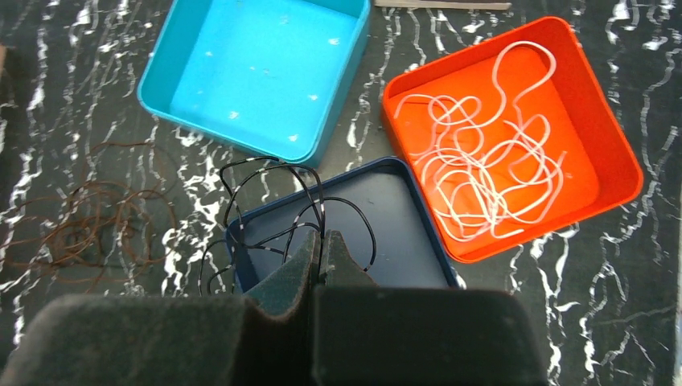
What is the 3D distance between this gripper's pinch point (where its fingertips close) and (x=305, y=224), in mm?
217

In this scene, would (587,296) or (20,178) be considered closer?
(587,296)

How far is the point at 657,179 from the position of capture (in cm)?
35.6

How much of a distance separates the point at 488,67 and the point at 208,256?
14.25 inches

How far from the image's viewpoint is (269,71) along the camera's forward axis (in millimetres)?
386

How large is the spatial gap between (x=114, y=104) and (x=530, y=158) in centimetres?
46.2

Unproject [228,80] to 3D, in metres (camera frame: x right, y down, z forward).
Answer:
(-0.126, -0.130, 0.388)

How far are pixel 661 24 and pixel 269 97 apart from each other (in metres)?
0.426

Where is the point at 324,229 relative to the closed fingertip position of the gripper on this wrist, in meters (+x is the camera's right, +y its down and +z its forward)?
(-0.010, 0.017, 0.217)

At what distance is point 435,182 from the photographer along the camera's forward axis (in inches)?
14.23

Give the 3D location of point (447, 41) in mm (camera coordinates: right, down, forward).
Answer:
(116, -170, 380)

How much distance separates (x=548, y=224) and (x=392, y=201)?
150mm

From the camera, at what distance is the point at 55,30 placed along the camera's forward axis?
1.335 feet

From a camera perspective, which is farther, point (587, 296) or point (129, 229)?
point (129, 229)

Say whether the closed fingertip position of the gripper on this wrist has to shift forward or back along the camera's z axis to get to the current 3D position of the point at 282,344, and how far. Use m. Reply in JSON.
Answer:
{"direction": "back", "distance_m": 0.100}

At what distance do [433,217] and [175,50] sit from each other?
31.4 cm

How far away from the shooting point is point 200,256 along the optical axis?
376mm

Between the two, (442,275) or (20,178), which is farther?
(20,178)

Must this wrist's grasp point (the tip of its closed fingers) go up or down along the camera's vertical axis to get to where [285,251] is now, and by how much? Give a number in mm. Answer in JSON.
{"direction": "down", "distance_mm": 40}

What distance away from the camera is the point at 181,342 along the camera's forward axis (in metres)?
0.031

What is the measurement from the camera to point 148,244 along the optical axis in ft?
1.248

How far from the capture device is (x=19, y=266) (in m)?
0.387

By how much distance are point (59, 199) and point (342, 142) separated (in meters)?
0.326

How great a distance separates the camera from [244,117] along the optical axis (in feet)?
1.258

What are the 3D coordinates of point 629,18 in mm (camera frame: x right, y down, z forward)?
(309, -192, 371)
